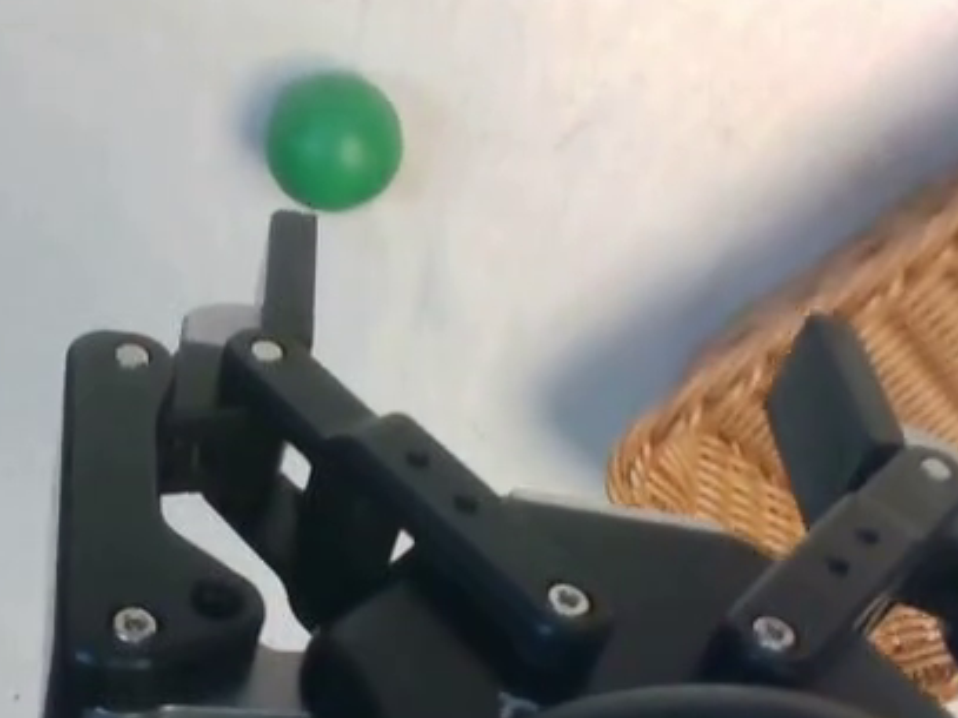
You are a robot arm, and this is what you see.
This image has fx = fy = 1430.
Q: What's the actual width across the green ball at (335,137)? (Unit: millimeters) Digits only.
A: 44
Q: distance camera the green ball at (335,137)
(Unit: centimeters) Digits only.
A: 44.6
